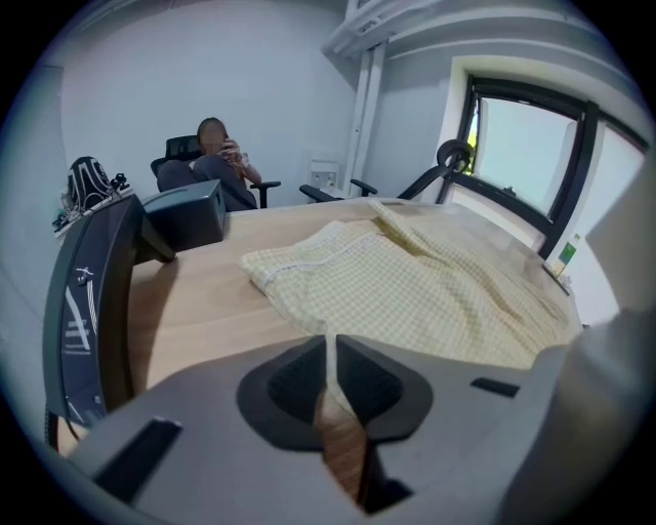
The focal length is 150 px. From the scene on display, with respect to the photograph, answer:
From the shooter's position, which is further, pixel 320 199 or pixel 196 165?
pixel 320 199

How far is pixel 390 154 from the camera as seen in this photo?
3.906 ft

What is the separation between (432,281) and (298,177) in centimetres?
172.9

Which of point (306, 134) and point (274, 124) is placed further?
point (306, 134)

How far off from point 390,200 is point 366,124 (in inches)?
47.59

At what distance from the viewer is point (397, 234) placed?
23.1 cm

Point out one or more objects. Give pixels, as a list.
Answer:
- person (215, 154)

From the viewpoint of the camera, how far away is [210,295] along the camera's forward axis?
0.13 meters

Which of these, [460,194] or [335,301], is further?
[460,194]

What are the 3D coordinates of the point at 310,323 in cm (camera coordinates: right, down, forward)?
(-1.5, 5.2, 12.4)

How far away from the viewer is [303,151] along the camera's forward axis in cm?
140.1

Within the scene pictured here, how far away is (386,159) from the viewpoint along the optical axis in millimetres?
1236

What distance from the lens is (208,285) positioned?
0.14 metres

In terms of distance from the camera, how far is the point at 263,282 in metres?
0.14

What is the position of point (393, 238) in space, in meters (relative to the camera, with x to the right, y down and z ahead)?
(0.106, -0.038, 0.242)

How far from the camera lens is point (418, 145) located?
918 millimetres

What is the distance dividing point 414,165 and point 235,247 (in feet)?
4.46

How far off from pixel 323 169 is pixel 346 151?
35.8cm
